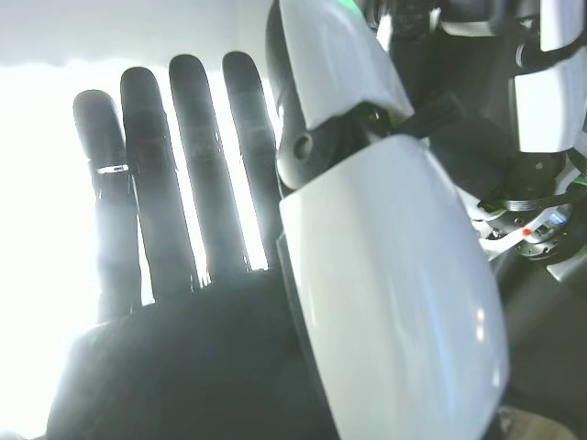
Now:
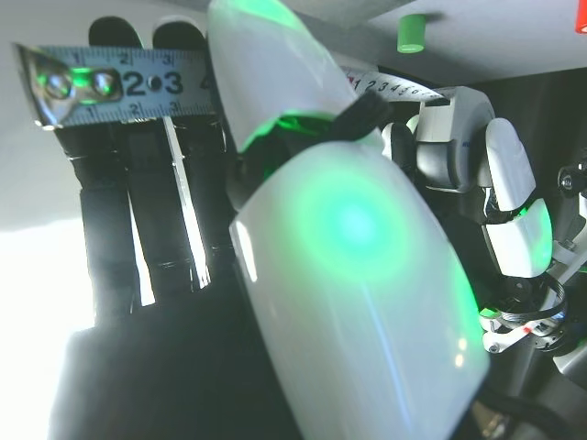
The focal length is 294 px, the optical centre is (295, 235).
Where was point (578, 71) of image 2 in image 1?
out of view
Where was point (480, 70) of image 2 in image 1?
out of view
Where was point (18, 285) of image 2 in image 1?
out of view
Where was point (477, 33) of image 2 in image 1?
out of view
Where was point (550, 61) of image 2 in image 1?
out of view
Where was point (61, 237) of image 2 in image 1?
[6, 105]
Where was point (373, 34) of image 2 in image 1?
out of view
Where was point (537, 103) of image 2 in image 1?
out of view
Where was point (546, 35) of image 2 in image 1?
out of view
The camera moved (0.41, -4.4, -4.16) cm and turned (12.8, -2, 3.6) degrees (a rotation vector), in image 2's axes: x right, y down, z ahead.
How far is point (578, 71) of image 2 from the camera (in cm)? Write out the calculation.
In image 1: out of view, so can't triangulate
Depth by eye ≈ 51.7 cm
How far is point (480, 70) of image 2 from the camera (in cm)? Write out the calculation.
In image 1: out of view, so can't triangulate
Depth by eye ≈ 53.7 cm
